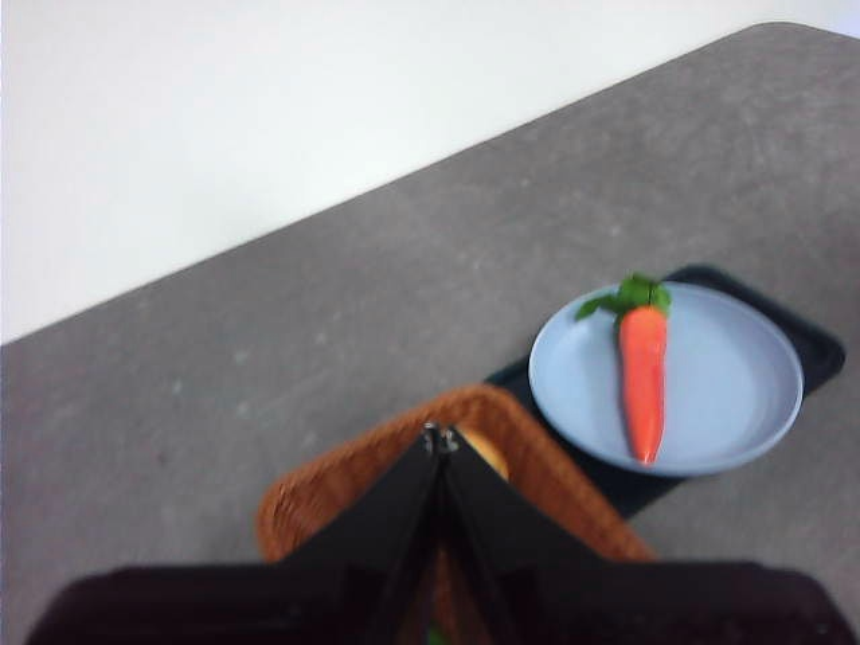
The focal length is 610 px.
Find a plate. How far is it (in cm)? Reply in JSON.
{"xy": [733, 368], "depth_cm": 50.8}
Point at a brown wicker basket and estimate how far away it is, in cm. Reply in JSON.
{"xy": [309, 496], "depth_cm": 42.9}
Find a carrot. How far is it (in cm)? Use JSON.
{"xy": [640, 303], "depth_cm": 52.3}
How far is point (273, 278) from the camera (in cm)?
70.5
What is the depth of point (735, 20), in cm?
97.9
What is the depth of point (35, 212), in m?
0.627
